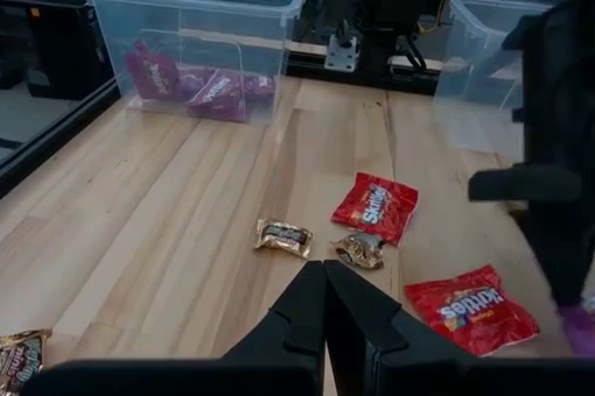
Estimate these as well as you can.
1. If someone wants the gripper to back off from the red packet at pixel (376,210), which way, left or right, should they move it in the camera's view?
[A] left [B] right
A
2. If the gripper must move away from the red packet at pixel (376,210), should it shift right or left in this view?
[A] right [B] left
B
